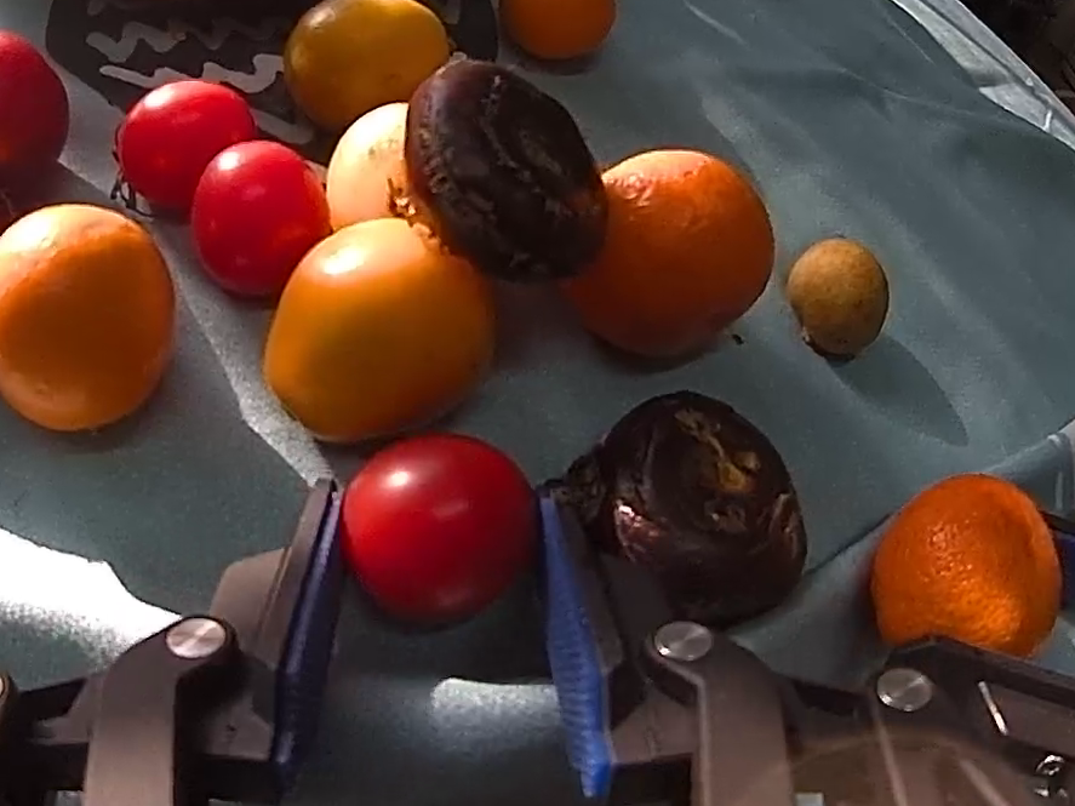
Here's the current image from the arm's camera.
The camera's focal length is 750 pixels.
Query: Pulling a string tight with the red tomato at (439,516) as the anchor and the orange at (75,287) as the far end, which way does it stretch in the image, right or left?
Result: Left.
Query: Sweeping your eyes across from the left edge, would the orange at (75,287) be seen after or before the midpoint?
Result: Before.
